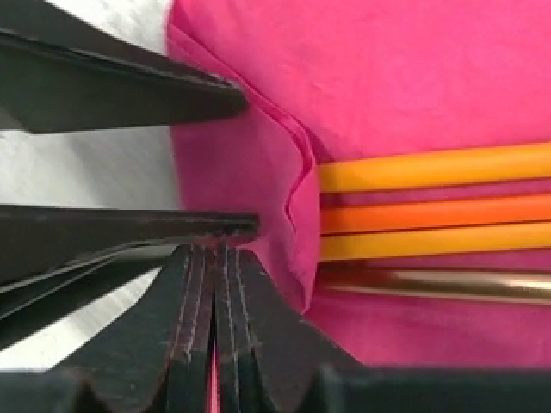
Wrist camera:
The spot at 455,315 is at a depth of 17.1 cm.
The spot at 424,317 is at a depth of 17.5 cm.
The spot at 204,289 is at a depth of 11.5 cm.
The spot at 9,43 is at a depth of 13.1 cm.
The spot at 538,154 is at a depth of 15.5 cm.
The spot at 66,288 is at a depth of 16.2 cm.
